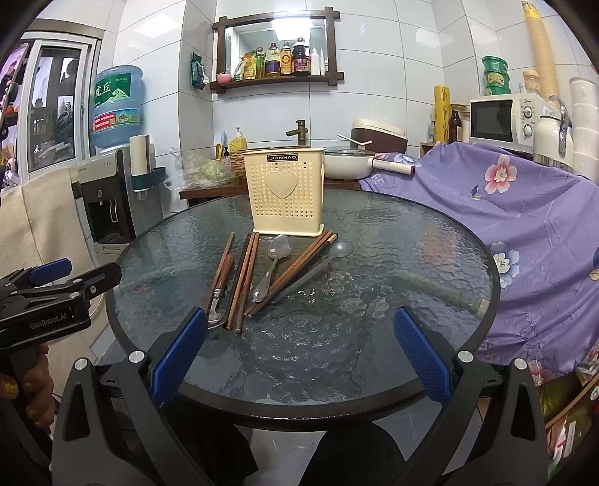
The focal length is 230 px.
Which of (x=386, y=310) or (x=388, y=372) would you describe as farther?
(x=386, y=310)

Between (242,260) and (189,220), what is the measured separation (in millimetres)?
300

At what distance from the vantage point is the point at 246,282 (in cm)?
28.5

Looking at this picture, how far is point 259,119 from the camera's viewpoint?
1201mm

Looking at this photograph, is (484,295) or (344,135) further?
(344,135)

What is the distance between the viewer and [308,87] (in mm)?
1110

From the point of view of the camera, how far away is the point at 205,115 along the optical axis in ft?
3.61

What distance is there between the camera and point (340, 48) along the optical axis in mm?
985

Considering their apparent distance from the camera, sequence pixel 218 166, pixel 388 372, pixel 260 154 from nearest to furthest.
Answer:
pixel 388 372 → pixel 260 154 → pixel 218 166

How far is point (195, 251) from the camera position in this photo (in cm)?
37.9

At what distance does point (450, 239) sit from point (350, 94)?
1.11 metres

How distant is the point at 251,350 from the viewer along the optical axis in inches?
7.52

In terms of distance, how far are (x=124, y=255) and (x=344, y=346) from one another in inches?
17.31

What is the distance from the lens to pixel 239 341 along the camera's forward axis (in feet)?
0.66

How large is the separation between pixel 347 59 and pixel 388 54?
0.27 meters

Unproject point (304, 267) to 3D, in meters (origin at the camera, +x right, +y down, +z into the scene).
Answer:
(0.008, 0.037, 0.325)

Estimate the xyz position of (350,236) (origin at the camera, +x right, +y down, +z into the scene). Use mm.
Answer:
(95, -10, 419)

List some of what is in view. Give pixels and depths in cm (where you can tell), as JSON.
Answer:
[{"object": "cream perforated utensil holder", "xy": [286, 194], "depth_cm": 39.9}, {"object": "purple flowered cloth", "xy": [524, 224]}, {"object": "wooden-handled spoon", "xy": [221, 279], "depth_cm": 28.4}, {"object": "round glass table", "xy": [393, 262]}, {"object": "clear plastic spoon", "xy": [325, 260]}, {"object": "metal spoon", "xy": [273, 265], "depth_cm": 32.0}]
